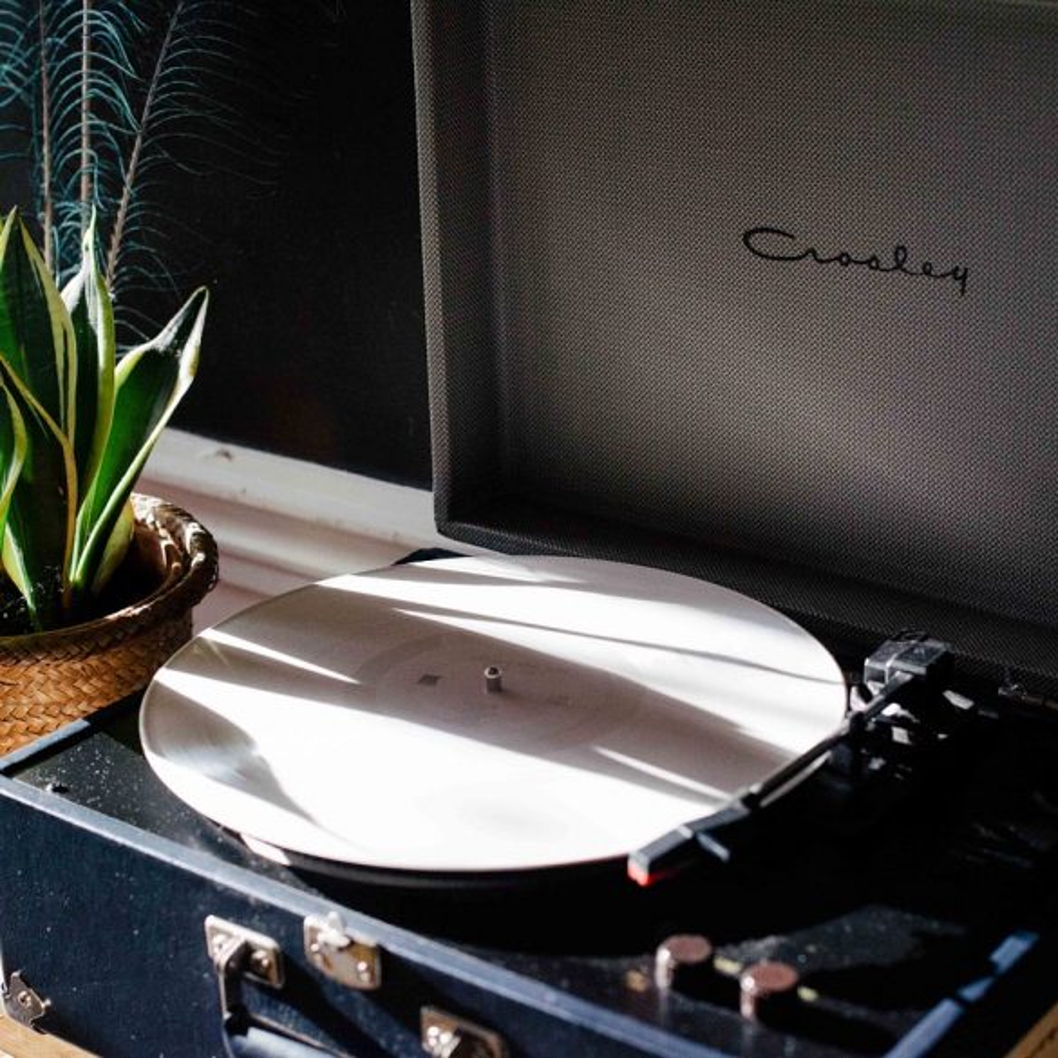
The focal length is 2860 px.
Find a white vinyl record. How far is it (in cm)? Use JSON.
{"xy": [483, 709], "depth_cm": 120.0}
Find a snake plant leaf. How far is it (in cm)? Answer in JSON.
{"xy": [136, 425], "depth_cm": 140.9}
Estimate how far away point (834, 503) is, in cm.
134.4
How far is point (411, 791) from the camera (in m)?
1.14
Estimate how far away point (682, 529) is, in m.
1.40
